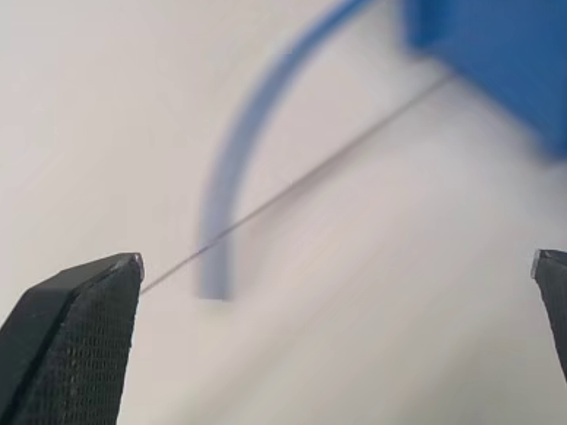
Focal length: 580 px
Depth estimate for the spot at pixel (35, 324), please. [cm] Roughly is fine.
Around 7 centimetres.
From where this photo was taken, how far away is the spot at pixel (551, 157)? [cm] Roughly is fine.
Around 23 centimetres.
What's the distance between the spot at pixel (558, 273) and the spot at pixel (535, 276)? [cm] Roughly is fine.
Around 1 centimetre.
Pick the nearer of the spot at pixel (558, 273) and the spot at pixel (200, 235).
The spot at pixel (558, 273).
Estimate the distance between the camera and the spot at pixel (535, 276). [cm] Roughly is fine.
Around 10 centimetres.
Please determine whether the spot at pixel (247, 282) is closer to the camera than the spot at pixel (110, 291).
No.
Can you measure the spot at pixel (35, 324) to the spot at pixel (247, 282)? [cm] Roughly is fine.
Around 16 centimetres.
